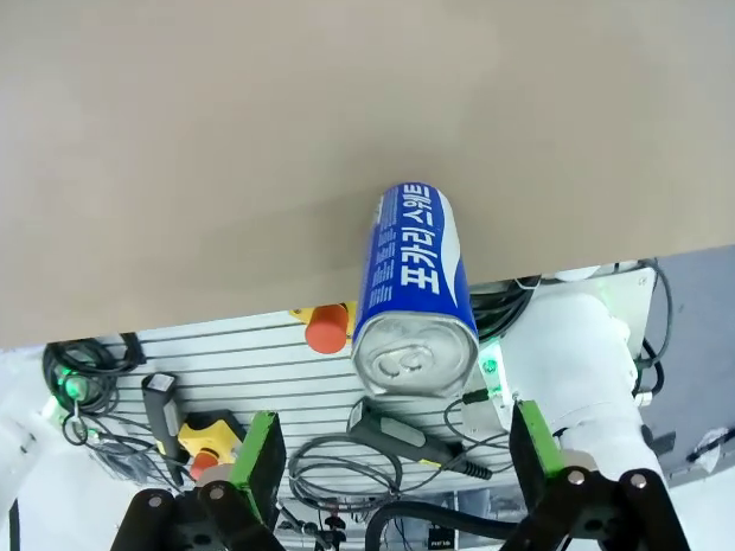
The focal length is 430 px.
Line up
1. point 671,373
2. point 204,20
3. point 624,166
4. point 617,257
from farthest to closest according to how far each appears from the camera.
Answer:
point 671,373
point 617,257
point 624,166
point 204,20

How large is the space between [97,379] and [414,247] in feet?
1.837

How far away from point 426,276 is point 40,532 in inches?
73.64

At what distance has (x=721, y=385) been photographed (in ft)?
4.641

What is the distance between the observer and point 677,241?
9.80 inches

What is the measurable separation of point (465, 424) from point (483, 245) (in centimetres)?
33.0

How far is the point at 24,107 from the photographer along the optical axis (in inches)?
8.89

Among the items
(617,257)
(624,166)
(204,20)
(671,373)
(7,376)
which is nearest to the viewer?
(204,20)

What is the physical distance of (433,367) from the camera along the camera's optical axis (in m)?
0.164

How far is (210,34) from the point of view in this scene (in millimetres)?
204

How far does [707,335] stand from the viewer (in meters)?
1.284

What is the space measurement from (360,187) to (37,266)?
0.302 m

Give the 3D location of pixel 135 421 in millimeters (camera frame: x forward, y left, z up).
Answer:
(597, 375, -234)

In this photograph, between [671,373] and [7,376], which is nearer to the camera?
[7,376]

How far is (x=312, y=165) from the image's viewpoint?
0.245 metres

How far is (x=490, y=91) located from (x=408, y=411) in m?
0.408

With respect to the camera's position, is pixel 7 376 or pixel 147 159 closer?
pixel 147 159

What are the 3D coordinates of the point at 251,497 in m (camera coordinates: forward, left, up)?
(0.098, 0.030, -0.057)

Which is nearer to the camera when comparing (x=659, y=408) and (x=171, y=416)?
(x=171, y=416)

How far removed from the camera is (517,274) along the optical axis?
0.276 m

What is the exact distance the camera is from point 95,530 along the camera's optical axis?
4.435ft

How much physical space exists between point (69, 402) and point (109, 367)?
0.102 m

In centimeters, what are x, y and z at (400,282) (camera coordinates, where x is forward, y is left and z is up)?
(16.3, -1.2, -0.3)
